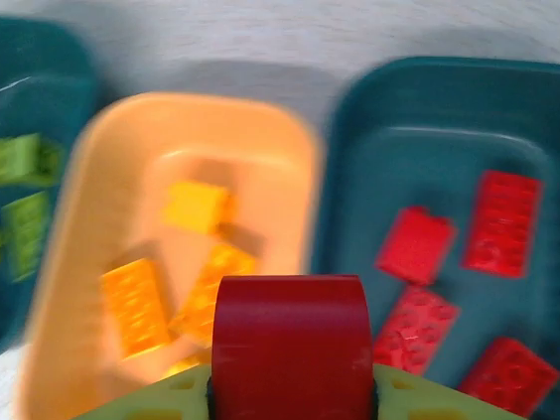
### False or true: from the camera, it is false that the red lego seen at (510, 377) is right of the green lego seen at (25, 215)?
(a) false (b) true
(a)

### Suppose two grippers wait at opposite side edges of the image. Which one, right or left, has the longer reach to the green lego seen at (25, 215)?
(a) left (b) right
(b)

### After turning the printed photo 180 degrees, which side of the red lego seen at (510, 377) is the yellow brick seen at (200, 206) on, right or left?
(a) right (b) left
(a)

